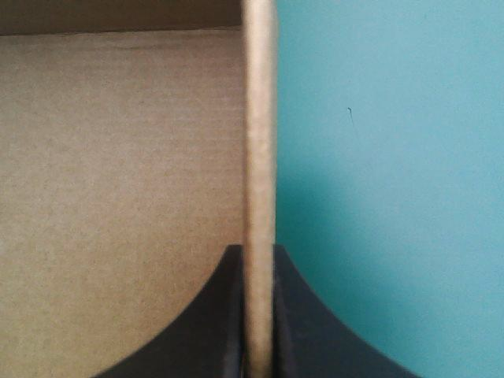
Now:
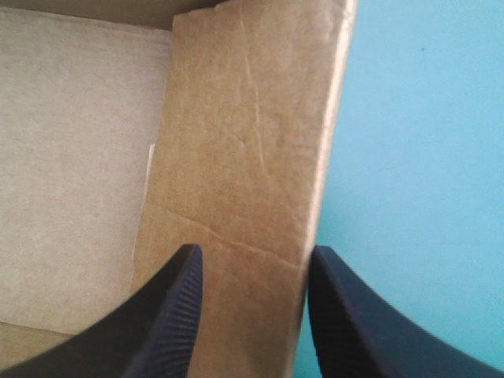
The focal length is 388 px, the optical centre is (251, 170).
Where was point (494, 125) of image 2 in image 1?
[424, 156]
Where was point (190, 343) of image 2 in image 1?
on the gripper
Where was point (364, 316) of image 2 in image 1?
on the gripper
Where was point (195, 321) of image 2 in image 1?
on the gripper
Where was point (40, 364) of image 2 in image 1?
on the gripper
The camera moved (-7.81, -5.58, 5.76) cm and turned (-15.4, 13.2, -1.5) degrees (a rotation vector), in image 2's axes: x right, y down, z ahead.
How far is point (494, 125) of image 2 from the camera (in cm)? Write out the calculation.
In image 1: (424, 156)
Lens distortion: small
Without the rotation = (424, 156) rotated by (15.4, -13.2, 1.5) degrees = (332, 56)
Shift in x = 332 - 494 = -162 px
Pixels from centre = 332 - 251 = 81 px
Depth = (focal length · move right - pixels from centre · move ahead) / shift = (388 · (-7.81) - 81 · 5.76) / (-162) = (-3030.28 - 466.56) / (-162) = -3496.84 / (-162) = 21.6 cm
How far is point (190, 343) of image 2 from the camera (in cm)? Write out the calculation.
In image 1: it moves with the camera, so can't triangulate
Estimated depth ≈ 10.7 cm
